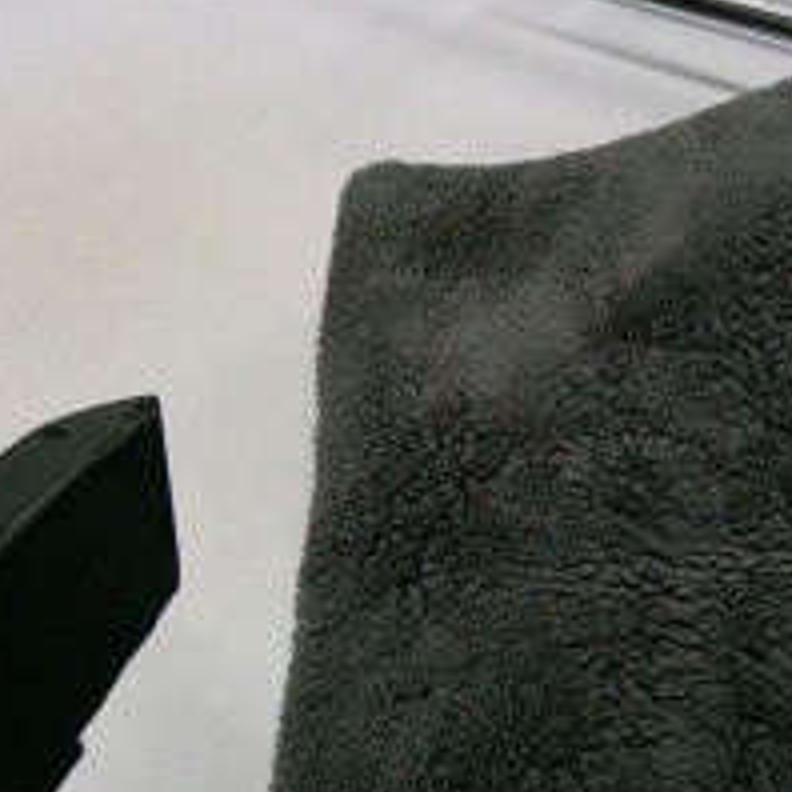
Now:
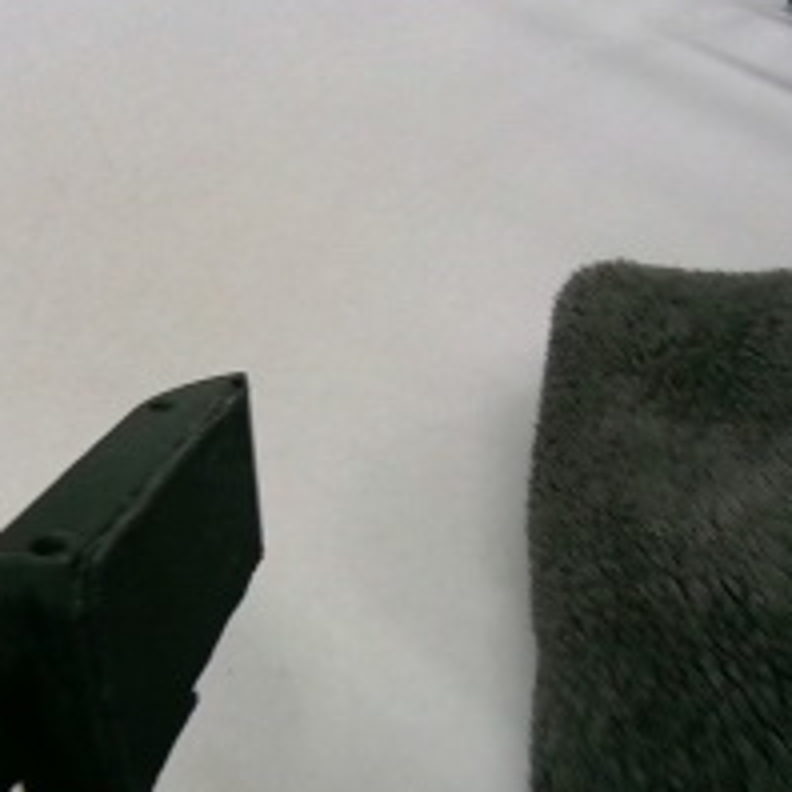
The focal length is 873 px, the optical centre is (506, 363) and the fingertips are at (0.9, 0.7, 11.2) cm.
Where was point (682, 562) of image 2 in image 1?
[422, 371]
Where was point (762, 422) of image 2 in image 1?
[502, 273]
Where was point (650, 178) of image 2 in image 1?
[465, 125]
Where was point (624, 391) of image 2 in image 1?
[385, 255]
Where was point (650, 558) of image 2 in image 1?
[396, 370]
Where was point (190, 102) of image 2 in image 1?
[102, 110]
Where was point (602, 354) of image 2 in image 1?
[368, 228]
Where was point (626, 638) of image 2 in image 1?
[369, 426]
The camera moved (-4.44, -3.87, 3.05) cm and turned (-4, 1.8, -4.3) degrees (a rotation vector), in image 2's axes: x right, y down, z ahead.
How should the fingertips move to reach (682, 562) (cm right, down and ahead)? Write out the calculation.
In image 1: (422, 371)
Lens distortion: small
Without the rotation = (422, 371) rotated by (4, -1.8, 4.3) degrees = (396, 303)
Shift in x = 396 − 682 = -286 px
Pixels from centre = 396 − 506 = -110 px
Depth = (focal length × move right − pixels from centre × move ahead) / shift = (873 × (-4.44) − (-110) × 3.05) / (-286) = (-3876.12 − (-335.5)) / (-286) = -3540.62 / (-286) = 12.4 cm
Right of the camera = (x − centre x) × depth / focal length = (682 − 506) × 12.4 / 873 = 2.5 cm
Down from the camera = (y − centre y) × depth / focal length = (562 − 363) × 12.4 / 873 = 2.8 cm
From the fingertips = (right, down, depth) − fingertips = (2.5, 2.8, 12.4) − (0.9, 0.7, 11.2) = (1.6, 2.1, 1.2) cm
Would the fingertips close on that exact spot? no
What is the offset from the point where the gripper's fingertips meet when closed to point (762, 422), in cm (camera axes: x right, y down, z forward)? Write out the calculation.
In image 1: (502, 273)
Lens distortion: small
Without the rotation = (502, 273) rotated by (4, -1.8, 4.3) degrees = (484, 210)
Shift in x = 484 − 762 = -278 px
Pixels from centre = 484 − 506 = -22 px
Depth = (focal length × move right − pixels from centre × move ahead) / shift = (873 × (-4.44) − (-22) × 3.05) / (-278) = (-3876.12 − (-67.1)) / (-278) = -3809.02 / (-278) = 13.7 cm
Right of the camera = (x − centre x) × depth / focal length = (762 − 506) × 13.7 / 873 = 4.0 cm
Down from the camera = (y − centre y) × depth / focal length = (422 − 363) × 13.7 / 873 = 0.9 cm
From the fingertips = (right, down, depth) − fingertips = (4.0, 0.9, 13.7) − (0.9, 0.7, 11.2) = (3.1, 0.2, 2.5) cm
Would the fingertips close on that exact spot? no
